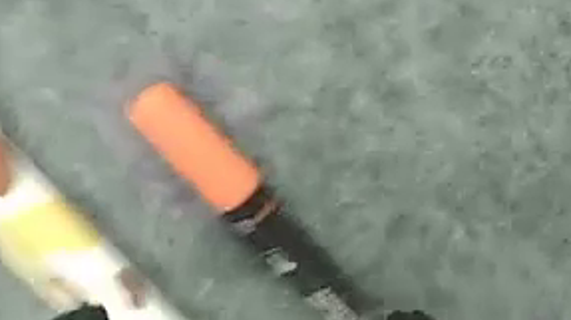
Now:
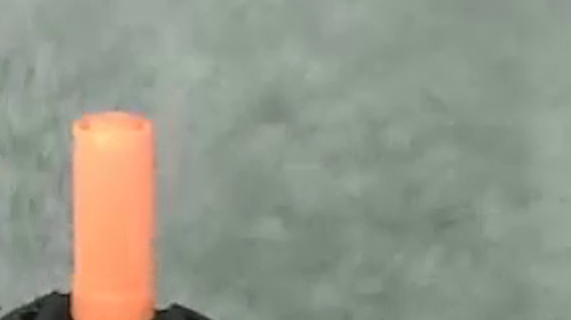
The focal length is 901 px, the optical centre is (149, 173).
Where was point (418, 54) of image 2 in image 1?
out of view
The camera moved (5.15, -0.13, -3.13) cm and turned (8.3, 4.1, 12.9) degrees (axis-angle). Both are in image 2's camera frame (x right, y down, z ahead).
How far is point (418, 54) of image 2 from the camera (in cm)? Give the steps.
Match in image 1: out of view, so can't triangulate
Depth ~ 24.3 cm
